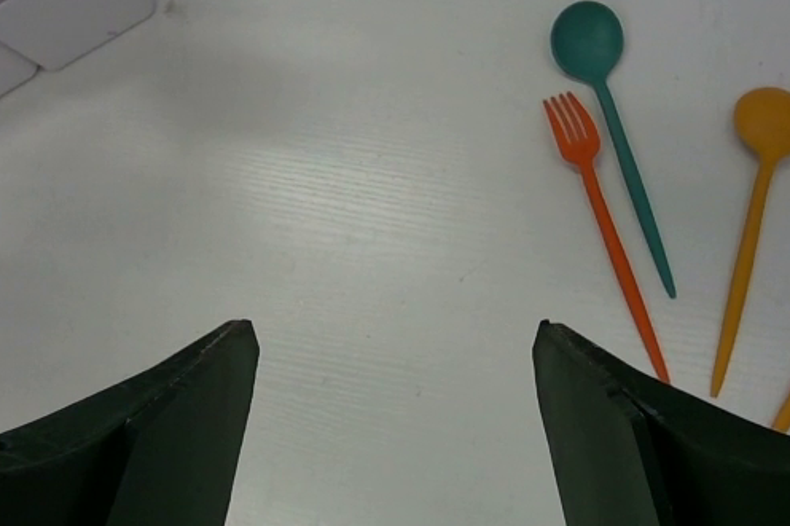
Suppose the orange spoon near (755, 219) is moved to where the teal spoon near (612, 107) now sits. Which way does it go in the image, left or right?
left
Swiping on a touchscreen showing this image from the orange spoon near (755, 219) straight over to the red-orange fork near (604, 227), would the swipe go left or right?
left
